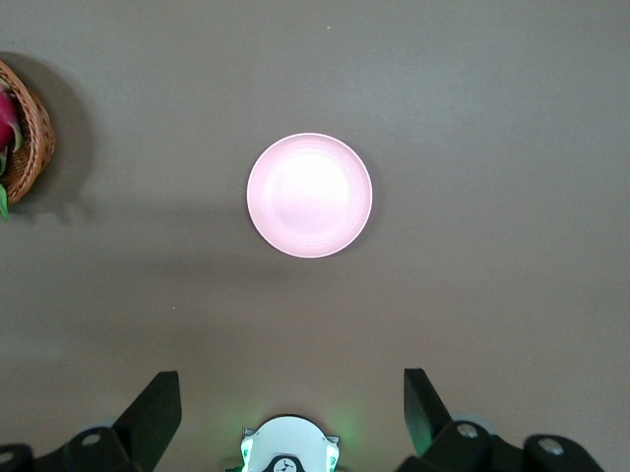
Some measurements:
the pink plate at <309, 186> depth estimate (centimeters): 60
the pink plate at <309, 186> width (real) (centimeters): 19
